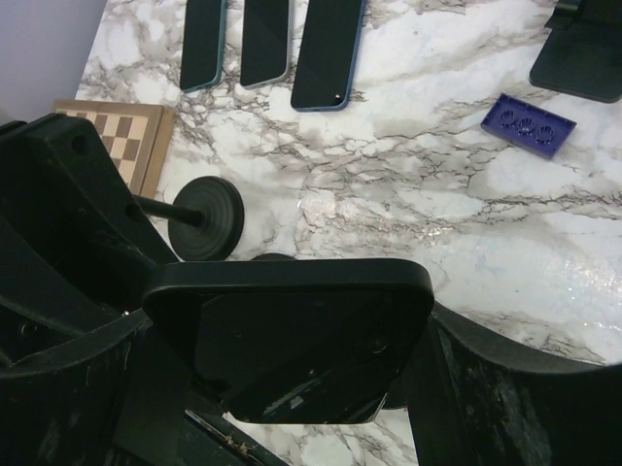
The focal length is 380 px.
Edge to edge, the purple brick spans 3.6 centimetres.
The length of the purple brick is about 6.4 centimetres.
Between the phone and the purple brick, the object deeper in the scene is the purple brick.
